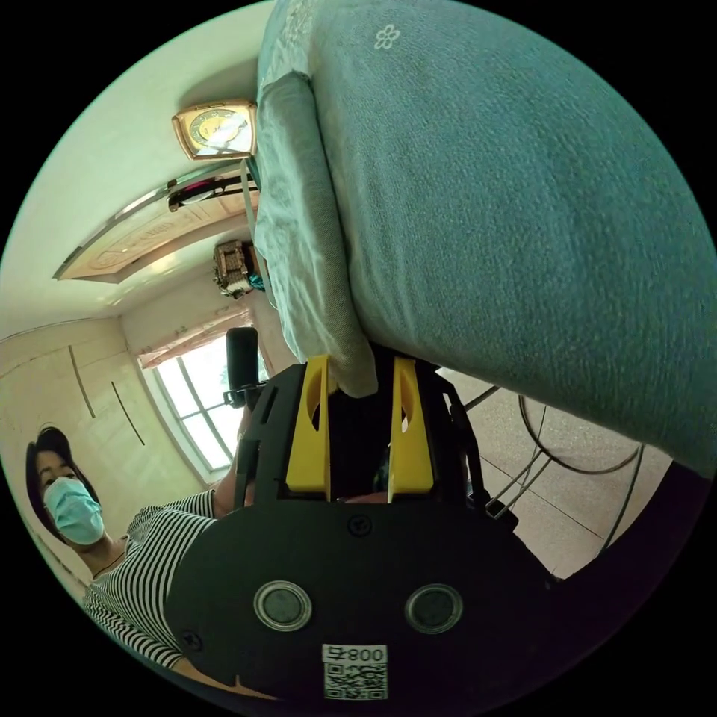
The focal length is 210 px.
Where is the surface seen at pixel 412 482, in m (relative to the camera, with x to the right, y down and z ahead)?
(0.017, 0.038, 0.061)

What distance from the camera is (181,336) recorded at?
113.47 inches

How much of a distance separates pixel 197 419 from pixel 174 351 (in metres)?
1.567

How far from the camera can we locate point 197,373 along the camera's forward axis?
10.965 ft

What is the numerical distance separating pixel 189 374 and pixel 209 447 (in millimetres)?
1821

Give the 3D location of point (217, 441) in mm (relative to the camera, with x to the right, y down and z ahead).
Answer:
(-3219, 1715, 3880)

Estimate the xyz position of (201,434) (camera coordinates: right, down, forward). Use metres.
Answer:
(-3.555, 1.549, 3.712)

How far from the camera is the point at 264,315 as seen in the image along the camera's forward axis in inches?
130.92

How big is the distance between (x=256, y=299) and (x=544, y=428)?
3.841 meters

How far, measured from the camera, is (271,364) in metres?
3.638

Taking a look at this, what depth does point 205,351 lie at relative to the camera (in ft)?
10.743

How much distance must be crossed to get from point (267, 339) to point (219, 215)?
86.90 inches

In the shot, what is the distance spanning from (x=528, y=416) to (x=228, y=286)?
124.62 inches

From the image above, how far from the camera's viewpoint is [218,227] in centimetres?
175.7

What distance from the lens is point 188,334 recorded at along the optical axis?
9.604 ft

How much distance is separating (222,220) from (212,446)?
449.9cm

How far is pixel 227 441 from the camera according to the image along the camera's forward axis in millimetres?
3978

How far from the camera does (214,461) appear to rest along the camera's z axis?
4.001 metres
